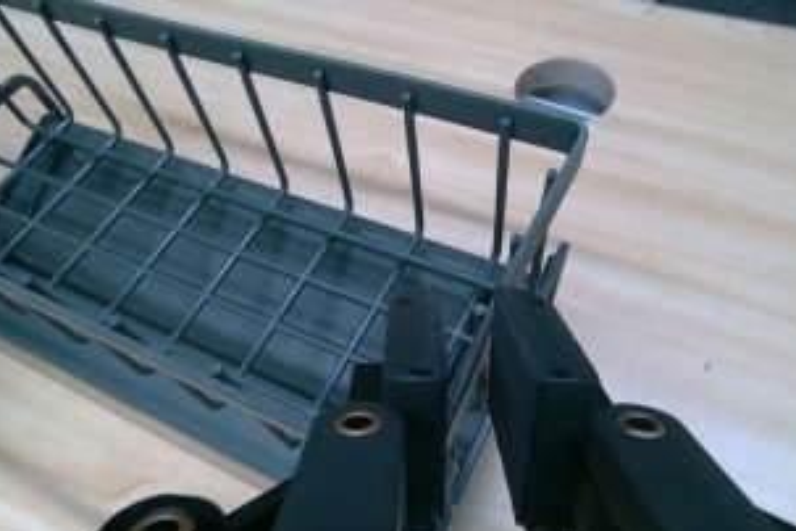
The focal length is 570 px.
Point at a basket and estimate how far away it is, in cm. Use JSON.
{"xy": [101, 208], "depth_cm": 23.8}
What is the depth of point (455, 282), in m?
0.202
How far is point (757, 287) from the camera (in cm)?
22.1
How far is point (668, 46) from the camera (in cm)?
29.7
